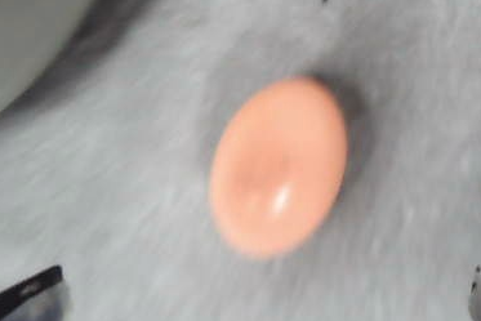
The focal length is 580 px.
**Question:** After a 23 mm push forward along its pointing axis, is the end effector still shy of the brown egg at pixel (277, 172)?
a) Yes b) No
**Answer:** a) Yes

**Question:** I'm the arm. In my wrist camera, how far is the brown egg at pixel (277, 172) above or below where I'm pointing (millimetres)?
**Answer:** up: 6 mm

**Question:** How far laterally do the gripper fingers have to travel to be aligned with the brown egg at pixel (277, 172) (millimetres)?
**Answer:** right: 2 mm

